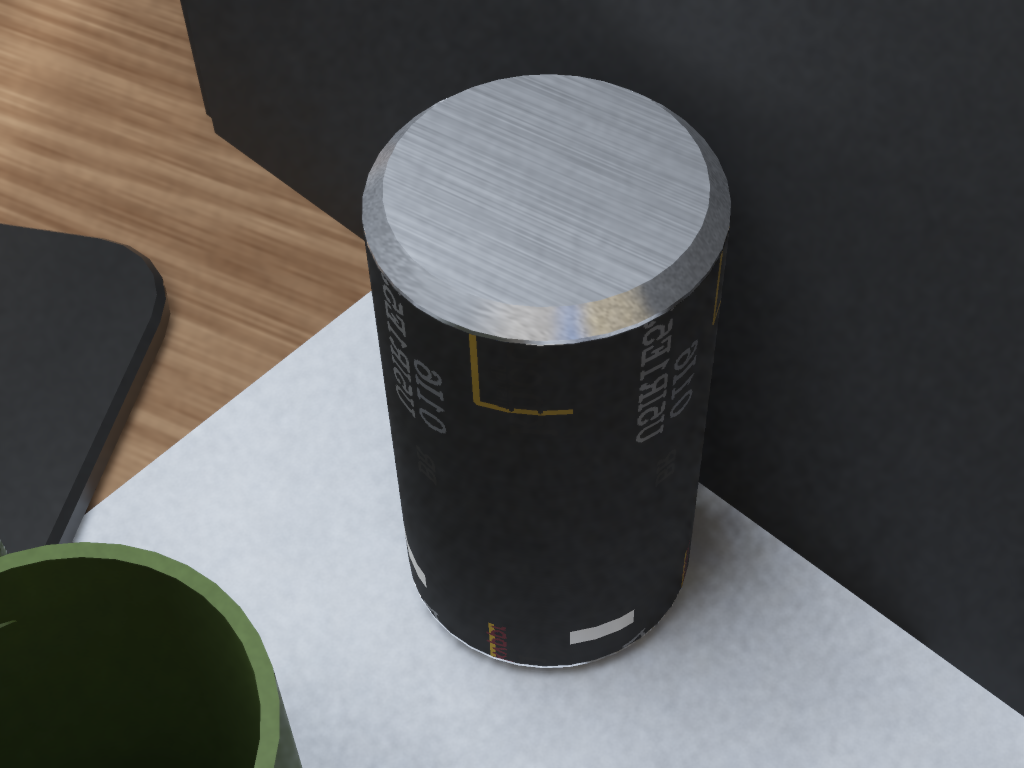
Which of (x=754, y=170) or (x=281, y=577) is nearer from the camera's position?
(x=754, y=170)

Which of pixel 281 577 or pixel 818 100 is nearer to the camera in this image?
pixel 818 100

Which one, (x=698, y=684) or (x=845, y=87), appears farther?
(x=698, y=684)

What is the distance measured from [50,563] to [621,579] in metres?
0.119

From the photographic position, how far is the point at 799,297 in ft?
1.037

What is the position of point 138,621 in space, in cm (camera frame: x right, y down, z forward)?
(-6.7, 4.2, 28.3)

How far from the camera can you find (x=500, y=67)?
343 mm

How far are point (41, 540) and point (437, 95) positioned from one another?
0.139 meters

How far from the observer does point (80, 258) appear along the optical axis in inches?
16.78

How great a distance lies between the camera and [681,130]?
0.289 m

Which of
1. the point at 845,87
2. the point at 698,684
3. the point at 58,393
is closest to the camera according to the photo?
the point at 845,87

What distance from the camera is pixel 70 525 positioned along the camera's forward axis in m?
0.378

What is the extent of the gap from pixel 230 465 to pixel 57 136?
137mm

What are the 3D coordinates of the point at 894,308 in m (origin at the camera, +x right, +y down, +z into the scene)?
(0.072, -0.014, 0.297)

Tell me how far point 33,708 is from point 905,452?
17.7cm

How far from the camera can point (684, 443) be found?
310 mm

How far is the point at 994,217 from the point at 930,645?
0.420ft

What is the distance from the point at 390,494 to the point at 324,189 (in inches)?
3.87

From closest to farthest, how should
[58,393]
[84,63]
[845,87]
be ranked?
[845,87] < [58,393] < [84,63]

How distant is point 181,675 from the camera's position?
297 millimetres

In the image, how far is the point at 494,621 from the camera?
34.2cm

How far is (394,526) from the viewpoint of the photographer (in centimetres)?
38.3

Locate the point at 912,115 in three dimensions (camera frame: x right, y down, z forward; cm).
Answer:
(6.7, -4.5, 26.5)
